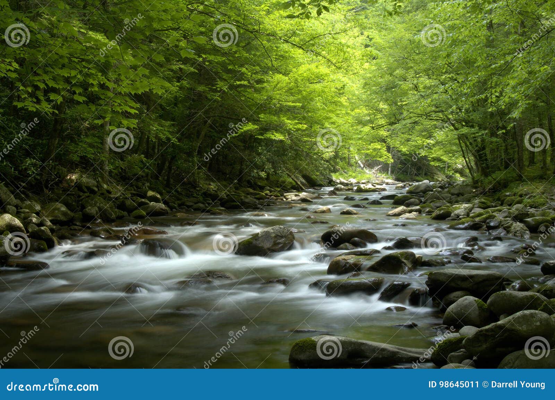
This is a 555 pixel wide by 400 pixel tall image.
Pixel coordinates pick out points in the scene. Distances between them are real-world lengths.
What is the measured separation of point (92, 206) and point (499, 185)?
16.1 m

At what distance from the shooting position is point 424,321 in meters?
5.12

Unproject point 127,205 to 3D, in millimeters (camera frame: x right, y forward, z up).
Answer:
(-5388, 13680, -187)

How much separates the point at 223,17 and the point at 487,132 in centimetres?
1195

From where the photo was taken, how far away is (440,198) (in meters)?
18.3

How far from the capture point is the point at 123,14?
4.25 meters

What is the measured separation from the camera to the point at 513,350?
3.57 meters

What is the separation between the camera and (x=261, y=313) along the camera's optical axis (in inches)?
231

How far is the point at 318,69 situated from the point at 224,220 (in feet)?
21.0

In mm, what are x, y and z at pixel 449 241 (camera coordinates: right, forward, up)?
(4431, 9820, -1082)

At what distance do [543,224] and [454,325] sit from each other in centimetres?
768

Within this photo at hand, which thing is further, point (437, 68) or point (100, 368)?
point (437, 68)

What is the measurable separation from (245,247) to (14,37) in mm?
5947

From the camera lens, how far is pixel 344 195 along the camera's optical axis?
23781 millimetres

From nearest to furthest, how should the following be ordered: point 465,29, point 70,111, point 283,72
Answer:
point 465,29 → point 70,111 → point 283,72

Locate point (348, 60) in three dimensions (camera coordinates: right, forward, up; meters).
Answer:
(1.88, 10.05, 3.67)

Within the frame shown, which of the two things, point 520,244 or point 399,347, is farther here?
point 520,244

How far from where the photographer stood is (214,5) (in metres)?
6.09

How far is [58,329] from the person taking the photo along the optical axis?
5098 mm

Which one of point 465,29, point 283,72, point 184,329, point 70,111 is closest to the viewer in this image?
point 184,329

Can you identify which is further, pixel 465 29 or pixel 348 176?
pixel 348 176

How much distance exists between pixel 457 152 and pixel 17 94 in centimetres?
1877

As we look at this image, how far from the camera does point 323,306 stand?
234 inches
